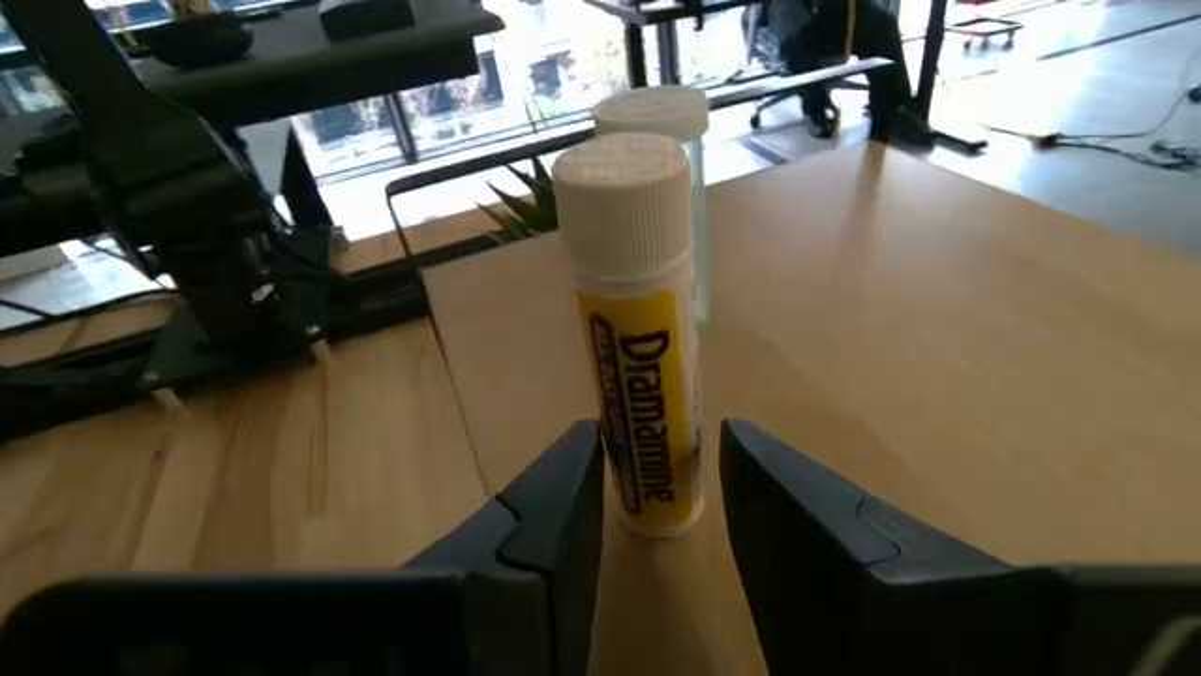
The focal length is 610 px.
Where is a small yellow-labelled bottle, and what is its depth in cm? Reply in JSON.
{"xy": [623, 190], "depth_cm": 7.2}
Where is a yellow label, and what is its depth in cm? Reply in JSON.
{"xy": [631, 325], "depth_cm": 8.4}
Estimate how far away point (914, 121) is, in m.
2.939
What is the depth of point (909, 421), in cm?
13.5
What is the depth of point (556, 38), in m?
3.330
